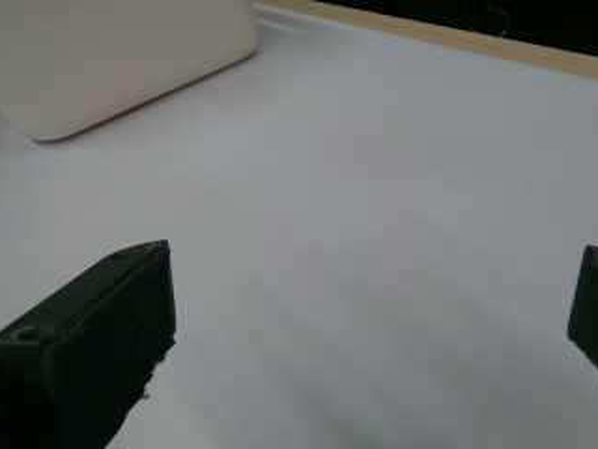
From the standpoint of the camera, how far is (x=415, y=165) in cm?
26.8

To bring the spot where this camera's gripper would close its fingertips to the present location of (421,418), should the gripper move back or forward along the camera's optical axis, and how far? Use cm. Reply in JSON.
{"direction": "forward", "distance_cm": 4.5}

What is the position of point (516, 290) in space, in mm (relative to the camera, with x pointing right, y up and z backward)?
(105, -32, -188)

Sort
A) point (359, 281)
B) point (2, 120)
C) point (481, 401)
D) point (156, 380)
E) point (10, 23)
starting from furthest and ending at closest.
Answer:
point (2, 120) > point (10, 23) > point (359, 281) > point (156, 380) > point (481, 401)

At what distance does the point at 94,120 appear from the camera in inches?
14.13

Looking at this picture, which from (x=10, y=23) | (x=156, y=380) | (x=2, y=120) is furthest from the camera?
(x=2, y=120)

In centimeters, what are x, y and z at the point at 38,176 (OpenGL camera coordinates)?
(-19.7, 3.6, -32.3)

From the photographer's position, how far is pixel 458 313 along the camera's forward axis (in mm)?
185

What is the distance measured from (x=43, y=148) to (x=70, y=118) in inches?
1.41

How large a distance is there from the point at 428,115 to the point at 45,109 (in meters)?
0.30

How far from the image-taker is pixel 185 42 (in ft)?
1.23

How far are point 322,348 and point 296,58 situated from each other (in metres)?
0.33

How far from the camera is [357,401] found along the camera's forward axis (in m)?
0.17

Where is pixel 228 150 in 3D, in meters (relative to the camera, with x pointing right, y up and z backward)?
(-0.052, 0.056, -0.313)

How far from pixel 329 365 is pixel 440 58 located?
1.071 ft

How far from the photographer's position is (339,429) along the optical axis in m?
0.16

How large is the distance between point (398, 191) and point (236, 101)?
7.45 inches

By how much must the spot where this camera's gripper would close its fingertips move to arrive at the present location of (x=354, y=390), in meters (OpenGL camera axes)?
(0.006, -0.063, -0.057)

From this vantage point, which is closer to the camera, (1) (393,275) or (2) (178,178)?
(1) (393,275)

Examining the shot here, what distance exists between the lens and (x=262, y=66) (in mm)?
421

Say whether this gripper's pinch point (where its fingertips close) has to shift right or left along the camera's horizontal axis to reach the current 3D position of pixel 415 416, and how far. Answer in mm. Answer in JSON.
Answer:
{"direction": "right", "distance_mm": 29}

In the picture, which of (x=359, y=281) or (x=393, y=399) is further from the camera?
(x=359, y=281)

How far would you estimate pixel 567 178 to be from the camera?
237mm

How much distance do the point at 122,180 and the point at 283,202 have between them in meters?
0.13

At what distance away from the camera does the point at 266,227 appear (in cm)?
24.6

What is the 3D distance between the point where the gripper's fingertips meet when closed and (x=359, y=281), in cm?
9.9

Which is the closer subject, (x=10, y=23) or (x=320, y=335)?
(x=320, y=335)
